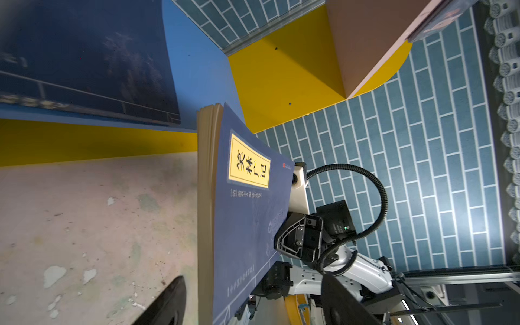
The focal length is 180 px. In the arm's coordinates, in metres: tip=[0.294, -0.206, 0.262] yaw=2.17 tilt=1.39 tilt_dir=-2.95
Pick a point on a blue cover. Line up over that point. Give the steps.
Blue cover: pixel (250, 219)
Where the gripper would land: (217, 287)
Offset right in the picture ≈ 0.027 m
Offset up in the picture ≈ 0.048 m
Picture right, in the arm's axes = (cos(yaw), sin(yaw)) = (cos(2.17), sin(2.17)) = (-0.564, 0.826)
Picture up, in the arm's axes = (-sin(yaw), cos(yaw)) = (-0.826, -0.564)
Move = offset right × picture right + offset up × picture up = 0.027 × (-0.564, 0.826) + 0.048 × (-0.826, -0.564) = (-0.055, -0.005) m
New position = tip + move = (0.294, -0.206) + (-0.055, -0.005) = (0.239, -0.211) m
Length of the move = √((-0.055)² + (-0.005)²) = 0.055 m
Lined up to begin with (within 0.02 m)? 0.055 ≥ 0.02, so no
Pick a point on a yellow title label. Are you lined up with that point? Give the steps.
Yellow title label: pixel (250, 166)
Where the gripper would land: (217, 287)
Offset right in the picture ≈ -0.001 m
Offset up in the picture ≈ 0.075 m
Picture right, in the arm's axes = (cos(yaw), sin(yaw)) = (cos(2.17), sin(2.17)) = (-0.564, 0.826)
Picture up, in the arm's axes = (-sin(yaw), cos(yaw)) = (-0.826, -0.564)
Move = offset right × picture right + offset up × picture up = -0.001 × (-0.564, 0.826) + 0.075 × (-0.826, -0.564) = (-0.061, -0.043) m
New position = tip + move = (0.294, -0.206) + (-0.061, -0.043) = (0.233, -0.249) m
Length of the move = √((-0.061)² + (-0.043)²) = 0.075 m
Lined up (within 0.02 m)? 0.075 ≥ 0.02, so no
